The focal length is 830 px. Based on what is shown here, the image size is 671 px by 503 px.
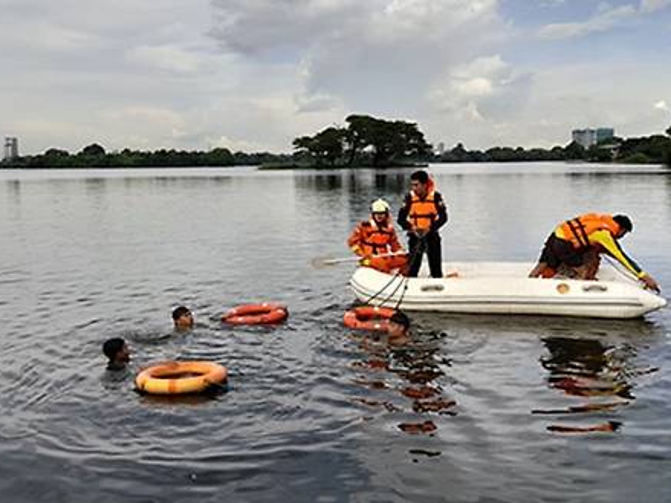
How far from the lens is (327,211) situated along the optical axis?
114ft

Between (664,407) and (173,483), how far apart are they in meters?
4.61

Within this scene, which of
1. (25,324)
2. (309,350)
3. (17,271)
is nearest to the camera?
(309,350)

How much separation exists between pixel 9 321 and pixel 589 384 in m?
8.56

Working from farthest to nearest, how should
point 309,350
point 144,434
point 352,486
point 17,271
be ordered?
point 17,271
point 309,350
point 144,434
point 352,486

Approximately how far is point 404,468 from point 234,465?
4.44 feet

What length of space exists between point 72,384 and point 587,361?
19.1 ft

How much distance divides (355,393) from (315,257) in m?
11.7

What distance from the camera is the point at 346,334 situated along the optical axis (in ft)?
36.9

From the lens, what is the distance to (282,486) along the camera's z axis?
20.5 ft

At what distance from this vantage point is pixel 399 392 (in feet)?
28.2

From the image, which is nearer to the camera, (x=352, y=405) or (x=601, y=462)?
(x=601, y=462)

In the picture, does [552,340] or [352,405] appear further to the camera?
[552,340]

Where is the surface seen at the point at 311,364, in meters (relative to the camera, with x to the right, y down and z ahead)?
(-0.28, 1.31, 9.69)

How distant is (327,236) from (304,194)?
933 inches

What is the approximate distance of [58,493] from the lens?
6276 millimetres

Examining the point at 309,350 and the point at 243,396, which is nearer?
the point at 243,396

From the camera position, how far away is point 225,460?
22.3ft

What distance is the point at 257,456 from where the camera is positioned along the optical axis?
6.85 m

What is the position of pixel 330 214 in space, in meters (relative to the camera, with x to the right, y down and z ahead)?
(-0.18, -1.46, 33.25)

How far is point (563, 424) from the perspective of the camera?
7502 mm

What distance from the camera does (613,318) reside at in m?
11.6

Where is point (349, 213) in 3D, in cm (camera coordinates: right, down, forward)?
(56, -155, 3391)
